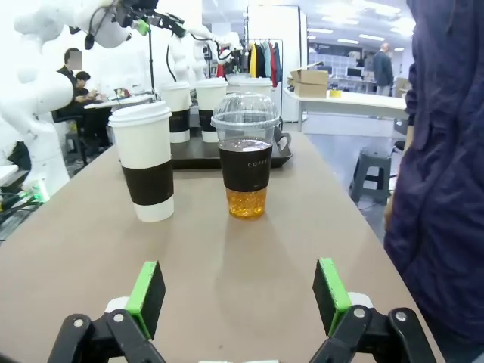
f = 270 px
the cup at column 140, row 126 width (real): 72mm.
depth to the cup at column 140, row 126: 324mm.
